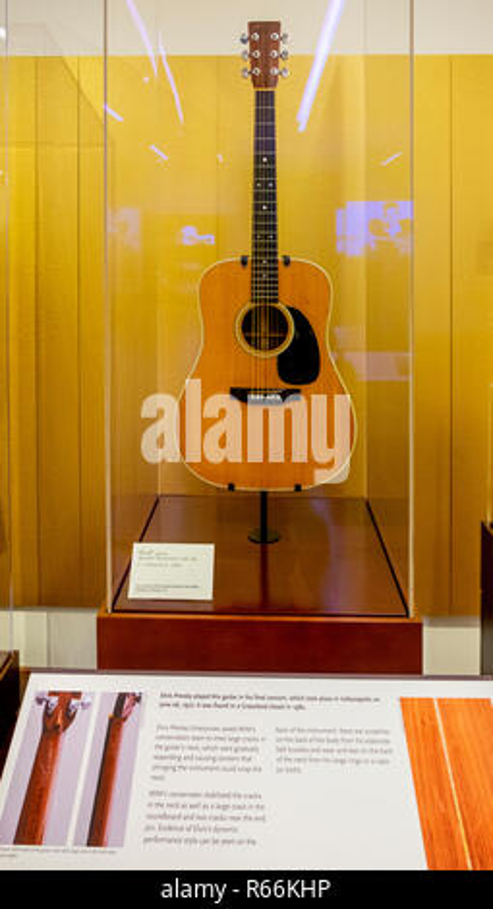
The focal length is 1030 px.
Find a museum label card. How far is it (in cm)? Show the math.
Position in the image: (173, 571)
Endpoints: (130, 573), (213, 569)
Span in pixels = √((213 - 130)² + (573 - 569)²) = 83 px
Physical span ≈ 16.3 cm
Distance = focal length · physical span / span in pixels = 1030 · 16.3 / 83 = 202.3 cm
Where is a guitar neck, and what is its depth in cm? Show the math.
Position in the image: (263, 202)
Endpoints: (263, 302), (265, 89)
Span in pixels = √((265 - 263)² + (302 - 89)²) = 213 px
Physical span ≈ 46.9 cm
Distance = focal length · physical span / span in pixels = 1030 · 46.9 / 213 = 226.8 cm
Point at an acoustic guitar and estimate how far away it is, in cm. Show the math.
Position in the image: (267, 339)
Endpoints: (263, 22), (267, 490)
Span in pixels = √((267 - 263)² + (490 - 22)²) = 468 px
Physical span ≈ 102.8 cm
Distance = focal length · physical span / span in pixels = 1030 · 102.8 / 468 = 226.2 cm
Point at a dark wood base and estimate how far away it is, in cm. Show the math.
Position in the image: (269, 594)
Endpoints: (99, 614), (401, 594)
Span in pixels = √((401 - 99)² + (614 - 594)²) = 303 px
Physical span ≈ 59.8 cm
Distance = focal length · physical span / span in pixels = 1030 · 59.8 / 303 = 203.3 cm
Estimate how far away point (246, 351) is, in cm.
226.3
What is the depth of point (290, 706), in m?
1.481
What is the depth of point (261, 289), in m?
2.261
